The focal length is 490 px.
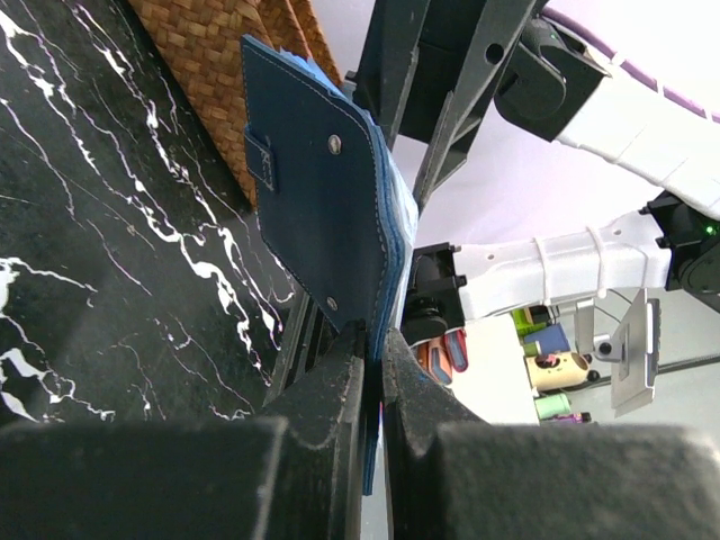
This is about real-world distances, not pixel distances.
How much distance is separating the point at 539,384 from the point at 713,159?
9.194 ft

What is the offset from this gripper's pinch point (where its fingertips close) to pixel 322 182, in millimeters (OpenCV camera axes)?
(-15, -46, 0)

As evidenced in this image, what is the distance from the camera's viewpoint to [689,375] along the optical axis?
281.0 centimetres

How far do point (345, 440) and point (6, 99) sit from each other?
246 mm

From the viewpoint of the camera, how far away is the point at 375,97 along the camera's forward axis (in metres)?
0.23

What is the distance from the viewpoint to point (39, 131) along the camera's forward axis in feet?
0.79

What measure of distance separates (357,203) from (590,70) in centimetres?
25.6

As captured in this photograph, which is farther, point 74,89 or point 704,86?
point 704,86

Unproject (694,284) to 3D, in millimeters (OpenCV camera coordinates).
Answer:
(304, 13, 426)

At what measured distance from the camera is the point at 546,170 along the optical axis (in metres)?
0.73

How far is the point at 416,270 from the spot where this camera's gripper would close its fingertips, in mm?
347

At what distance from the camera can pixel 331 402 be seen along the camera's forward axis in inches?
3.35

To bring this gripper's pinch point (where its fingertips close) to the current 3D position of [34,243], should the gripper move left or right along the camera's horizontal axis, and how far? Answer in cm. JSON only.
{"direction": "left", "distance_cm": 14.9}

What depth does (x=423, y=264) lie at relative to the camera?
0.49 meters

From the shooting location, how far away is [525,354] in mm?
3027

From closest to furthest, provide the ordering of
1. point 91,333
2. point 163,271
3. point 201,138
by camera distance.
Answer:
1. point 91,333
2. point 163,271
3. point 201,138

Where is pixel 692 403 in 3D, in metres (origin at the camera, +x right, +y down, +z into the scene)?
(1.934, 0.775, 2.713)

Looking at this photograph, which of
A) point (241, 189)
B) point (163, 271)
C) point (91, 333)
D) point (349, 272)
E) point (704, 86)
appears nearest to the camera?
point (349, 272)

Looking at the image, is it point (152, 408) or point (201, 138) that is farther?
point (201, 138)

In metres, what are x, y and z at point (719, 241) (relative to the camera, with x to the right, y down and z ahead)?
(0.302, -0.024, 0.392)

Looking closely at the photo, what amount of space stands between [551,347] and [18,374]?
3139mm

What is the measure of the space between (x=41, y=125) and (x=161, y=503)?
0.880ft

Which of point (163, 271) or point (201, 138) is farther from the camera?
point (201, 138)

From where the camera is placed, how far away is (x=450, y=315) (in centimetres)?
47.7

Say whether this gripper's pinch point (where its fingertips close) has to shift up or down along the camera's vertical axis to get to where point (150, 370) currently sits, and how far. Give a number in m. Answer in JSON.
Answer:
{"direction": "down", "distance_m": 0.036}

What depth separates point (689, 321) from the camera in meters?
2.98

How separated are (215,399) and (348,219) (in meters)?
0.22
